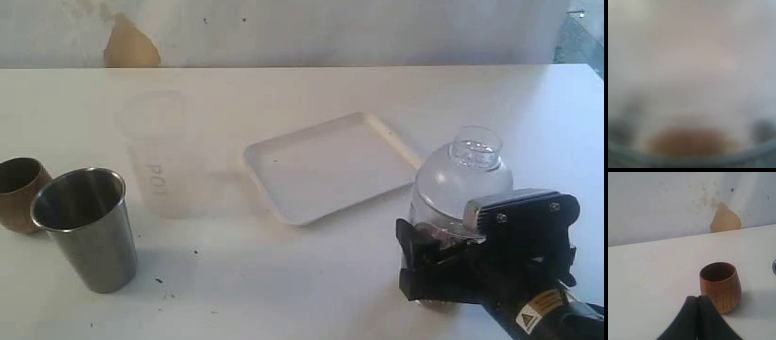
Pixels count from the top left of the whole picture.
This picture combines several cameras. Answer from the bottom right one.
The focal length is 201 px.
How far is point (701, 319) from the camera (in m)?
0.091
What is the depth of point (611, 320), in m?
0.401
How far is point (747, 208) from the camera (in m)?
0.673
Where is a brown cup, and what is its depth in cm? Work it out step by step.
Position in the image: (720, 287)
Edges: (715, 263), (725, 313)
Span in the image = √((725 − 715)² + (313 − 263)²) = 51 px
Real span ≈ 9.0 cm
Distance = focal length × real span ÷ span in the image = 201 × 9.0 ÷ 51 = 35.5 cm
